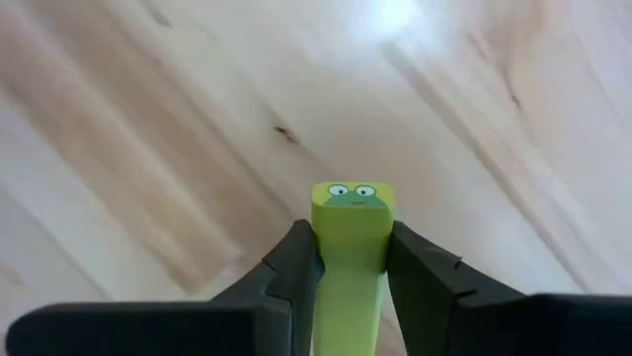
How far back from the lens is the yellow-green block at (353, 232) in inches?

3.7 inches

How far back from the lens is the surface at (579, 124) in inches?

4.7 inches

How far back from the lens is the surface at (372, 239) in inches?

3.7 inches

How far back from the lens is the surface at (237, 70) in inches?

5.5 inches

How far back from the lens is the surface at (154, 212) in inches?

6.5 inches

